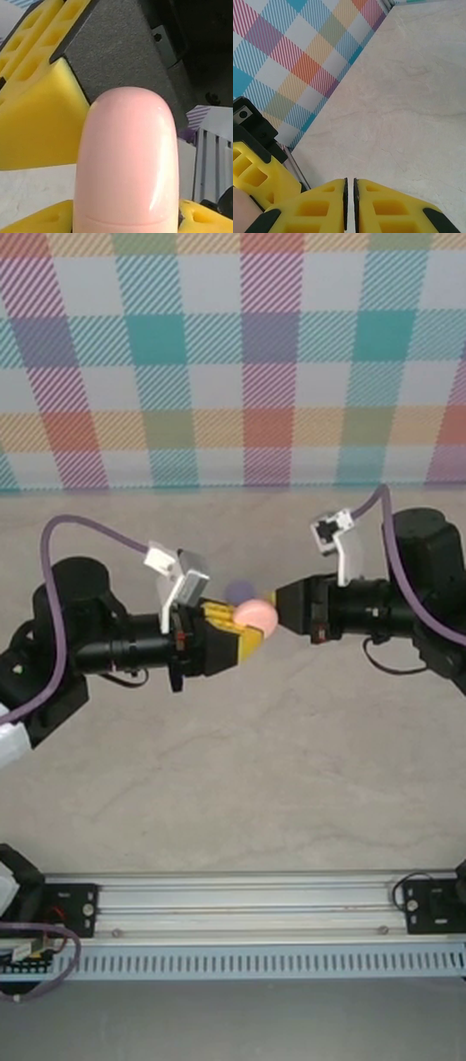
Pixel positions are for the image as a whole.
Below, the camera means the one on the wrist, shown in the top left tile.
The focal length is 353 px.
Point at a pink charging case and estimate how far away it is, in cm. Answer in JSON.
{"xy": [126, 172], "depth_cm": 6.1}
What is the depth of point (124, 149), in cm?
6.3
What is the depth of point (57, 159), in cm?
10.6
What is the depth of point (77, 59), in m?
0.096
